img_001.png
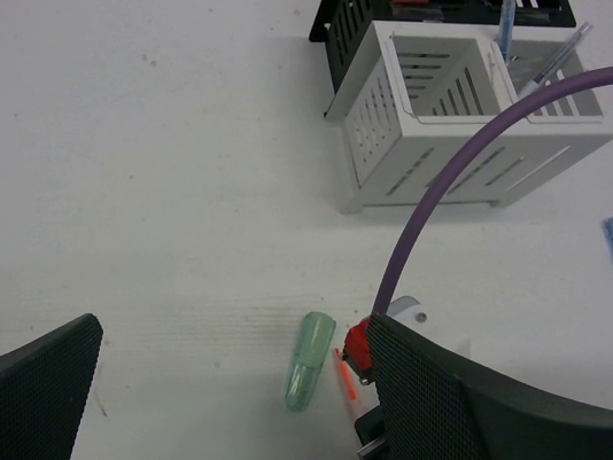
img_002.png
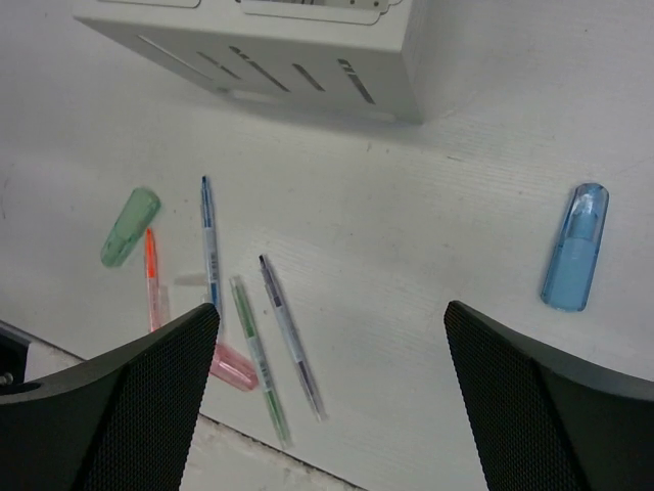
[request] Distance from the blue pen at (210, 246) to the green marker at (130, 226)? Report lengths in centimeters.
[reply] 8.3 cm
